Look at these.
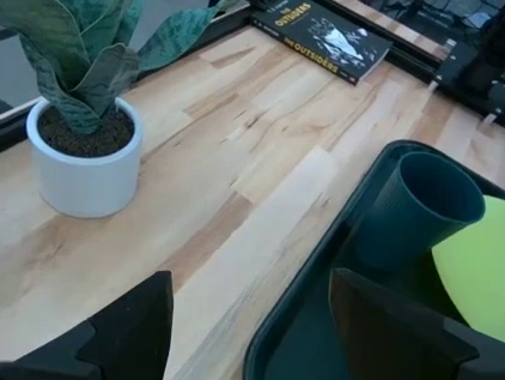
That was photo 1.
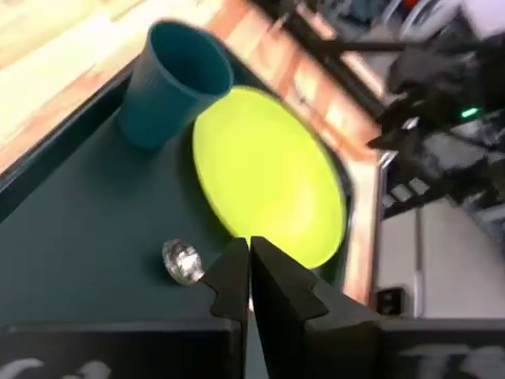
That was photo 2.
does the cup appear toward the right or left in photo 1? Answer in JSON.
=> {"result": "right"}
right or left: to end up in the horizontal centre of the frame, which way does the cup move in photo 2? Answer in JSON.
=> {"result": "right"}
